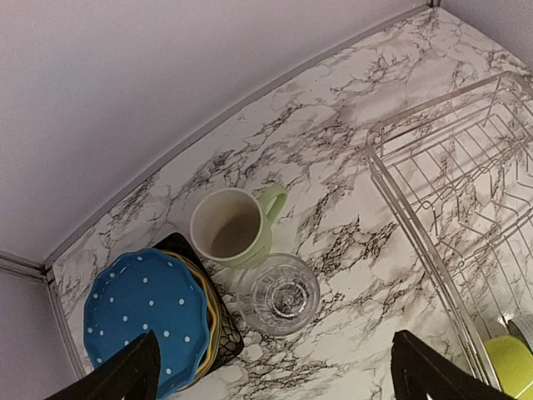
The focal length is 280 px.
In millimetres, how far is the pale green mug from the fingertips along x, y and z, given camera axes x right, y down, z forward? Positive values mean it lies in that axis's positive direction from the fingertips.

-50, -27, 254

